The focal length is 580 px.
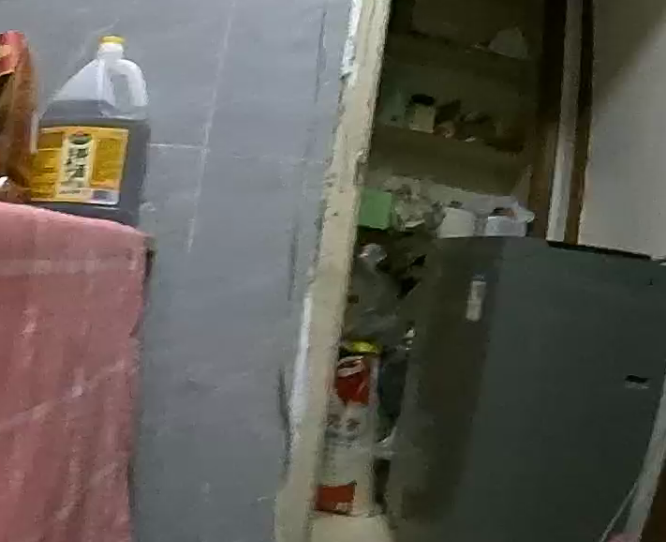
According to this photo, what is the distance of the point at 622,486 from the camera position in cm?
116.0

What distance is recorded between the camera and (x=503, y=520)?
1133mm

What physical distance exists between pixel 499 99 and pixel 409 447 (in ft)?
4.462

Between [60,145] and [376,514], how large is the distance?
4.668 ft

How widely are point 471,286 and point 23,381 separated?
1.033 m

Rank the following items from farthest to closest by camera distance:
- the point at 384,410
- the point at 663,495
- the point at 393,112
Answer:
the point at 393,112 → the point at 384,410 → the point at 663,495

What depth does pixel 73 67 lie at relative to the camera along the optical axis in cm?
70.4

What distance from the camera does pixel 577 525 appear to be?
114.9 cm

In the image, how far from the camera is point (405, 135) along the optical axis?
80.95 inches

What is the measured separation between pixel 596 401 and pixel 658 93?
0.928 m

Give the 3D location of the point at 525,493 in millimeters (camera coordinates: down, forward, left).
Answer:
(470, 1135, -425)

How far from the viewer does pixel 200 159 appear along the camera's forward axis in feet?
2.365

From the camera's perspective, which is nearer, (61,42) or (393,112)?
(61,42)

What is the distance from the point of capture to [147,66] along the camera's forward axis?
71.3 centimetres

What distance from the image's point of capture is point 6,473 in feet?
1.083

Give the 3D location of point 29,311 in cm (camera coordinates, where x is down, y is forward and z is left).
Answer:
(1.9, 35.3, 20.6)

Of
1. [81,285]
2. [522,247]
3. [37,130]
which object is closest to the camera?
[81,285]

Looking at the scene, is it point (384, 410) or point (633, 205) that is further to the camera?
point (384, 410)

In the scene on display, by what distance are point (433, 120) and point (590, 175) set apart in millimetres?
600

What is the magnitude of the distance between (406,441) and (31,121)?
126.2 centimetres

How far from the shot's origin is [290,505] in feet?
2.422

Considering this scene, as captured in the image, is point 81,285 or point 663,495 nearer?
point 81,285

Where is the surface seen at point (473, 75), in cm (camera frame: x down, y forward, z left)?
(-76.7, 207.7, -52.6)
